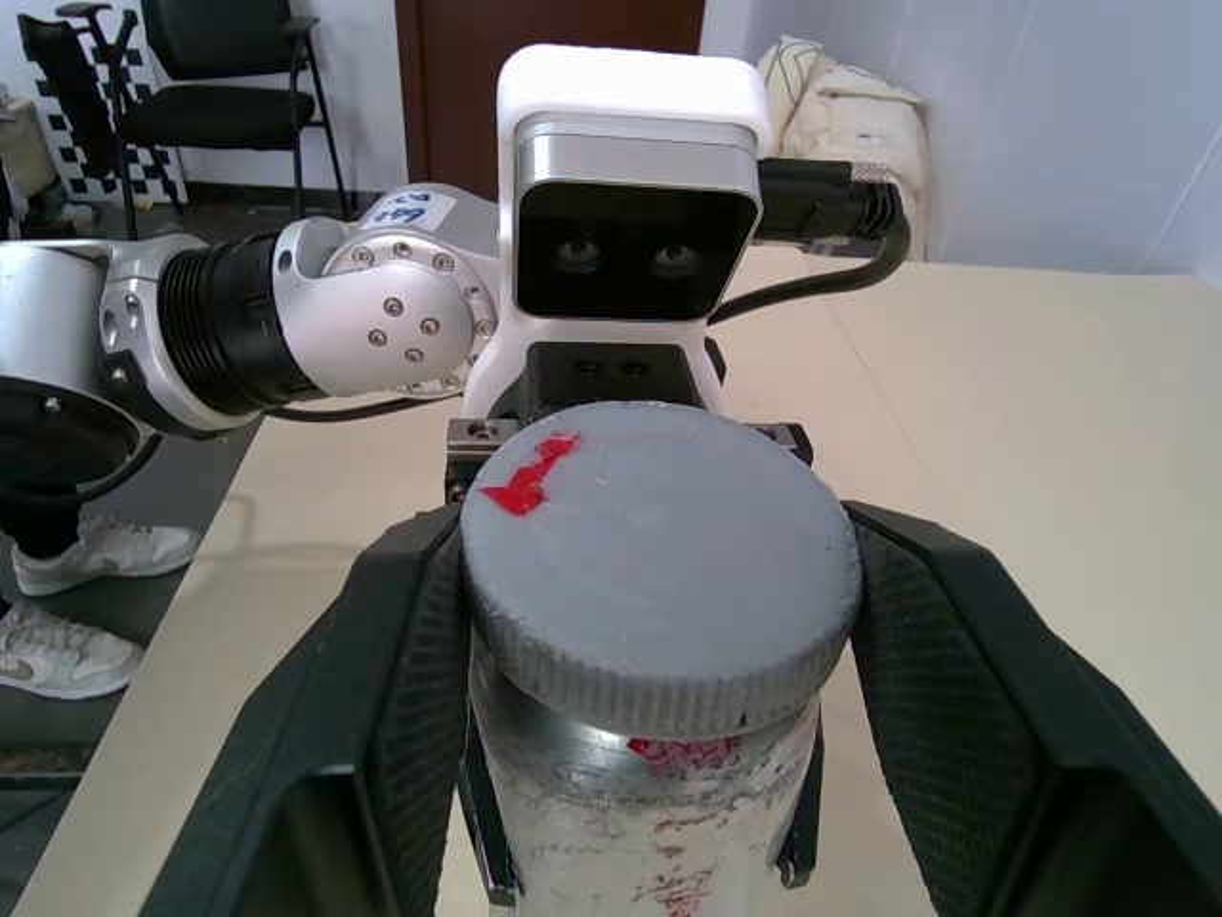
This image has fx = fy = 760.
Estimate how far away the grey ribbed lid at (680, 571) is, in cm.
8.6
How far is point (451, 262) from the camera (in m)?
0.215
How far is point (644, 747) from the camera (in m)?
0.081
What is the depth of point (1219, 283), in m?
0.740
